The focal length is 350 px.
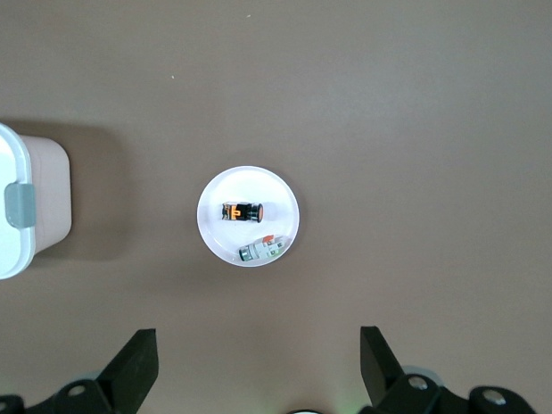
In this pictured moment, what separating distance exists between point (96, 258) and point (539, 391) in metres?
0.899

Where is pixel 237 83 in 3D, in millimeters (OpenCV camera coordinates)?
(-67, -217, 606)

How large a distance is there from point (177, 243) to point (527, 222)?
645 millimetres

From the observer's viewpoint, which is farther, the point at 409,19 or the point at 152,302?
the point at 152,302

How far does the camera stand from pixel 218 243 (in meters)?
0.645

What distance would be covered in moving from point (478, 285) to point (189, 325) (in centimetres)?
55.8

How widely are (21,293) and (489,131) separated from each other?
3.076 feet

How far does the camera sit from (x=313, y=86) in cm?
59.9

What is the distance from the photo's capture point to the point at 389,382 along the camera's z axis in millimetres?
112

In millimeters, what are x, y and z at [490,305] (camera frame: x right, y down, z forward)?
(405, 186, 638)

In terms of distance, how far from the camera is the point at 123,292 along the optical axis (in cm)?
67.9

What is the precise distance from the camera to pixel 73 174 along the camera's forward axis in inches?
25.51

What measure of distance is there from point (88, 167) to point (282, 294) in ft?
1.427

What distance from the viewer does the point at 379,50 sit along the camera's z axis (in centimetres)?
58.3

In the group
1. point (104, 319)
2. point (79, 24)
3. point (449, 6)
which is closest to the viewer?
point (449, 6)

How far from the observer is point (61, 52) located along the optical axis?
0.615 metres

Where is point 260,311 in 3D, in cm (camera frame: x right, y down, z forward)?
(-2.9, 20.3, 66.9)

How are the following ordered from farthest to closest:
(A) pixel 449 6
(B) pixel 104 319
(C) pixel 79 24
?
(B) pixel 104 319
(C) pixel 79 24
(A) pixel 449 6

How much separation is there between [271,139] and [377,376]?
0.530m

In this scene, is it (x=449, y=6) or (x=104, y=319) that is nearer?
(x=449, y=6)

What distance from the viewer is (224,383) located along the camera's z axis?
2.288 feet

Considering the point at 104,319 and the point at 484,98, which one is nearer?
the point at 484,98

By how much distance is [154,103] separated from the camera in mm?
620
